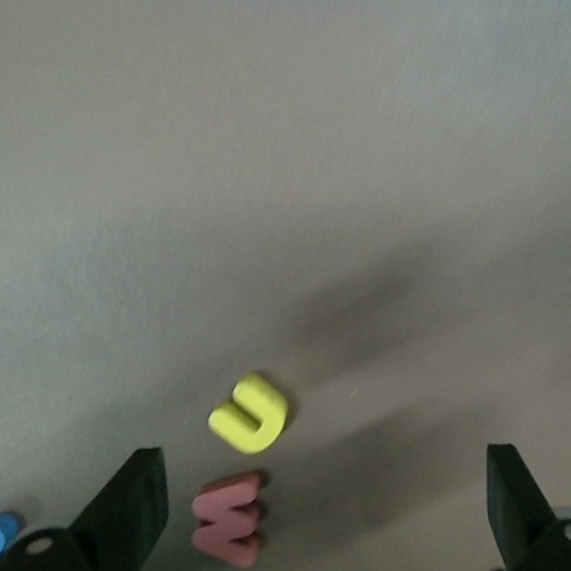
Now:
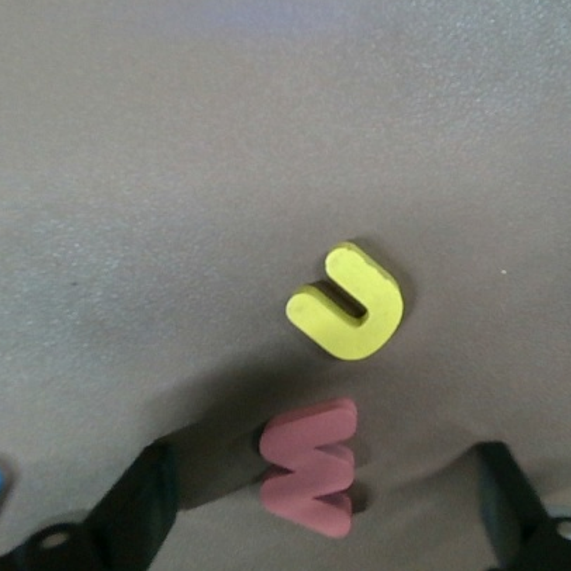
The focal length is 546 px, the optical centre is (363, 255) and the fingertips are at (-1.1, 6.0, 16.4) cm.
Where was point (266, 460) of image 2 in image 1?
[196, 516]
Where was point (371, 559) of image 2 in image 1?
out of view
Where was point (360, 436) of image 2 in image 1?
[260, 501]
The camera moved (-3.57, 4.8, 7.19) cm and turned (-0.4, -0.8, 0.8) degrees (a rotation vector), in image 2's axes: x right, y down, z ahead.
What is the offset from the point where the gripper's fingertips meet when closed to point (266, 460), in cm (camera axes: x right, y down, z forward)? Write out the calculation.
Match in image 1: (196, 516)
Lens distortion: small
Corrected for the turn = (196, 516) rotated by (0.4, 0.8, -0.8) degrees = (208, 513)
Parallax in x = 208 - 266 = -58 px
Pixels from centre = 208 - 363 = -155 px
Depth = (focal length * move right - pixels from centre * move ahead) / parallax = (546 * (-3.57) - (-155) * 7.19) / (-58) = (-1949.22 - (-1114.45)) / (-58) = -834.77 / (-58) = 14.4 cm
Right of the camera = (x - centre x) * depth / focal length = (266 - 363) * 14.4 / 546 = -2.6 cm
Down from the camera = (y - centre y) * depth / focal length = (460 - 255) * 14.4 / 546 = 5.4 cm
From the fingertips = (right, down, depth) - fingertips = (-2.6, 5.4, 14.4) - (-1.1, 6.0, 16.4) = (-1.5, -0.6, -2.0) cm
Between the fingers? yes
